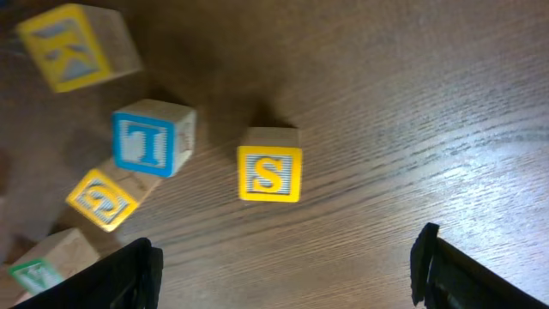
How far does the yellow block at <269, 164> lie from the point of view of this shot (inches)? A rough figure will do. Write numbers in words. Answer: five inches
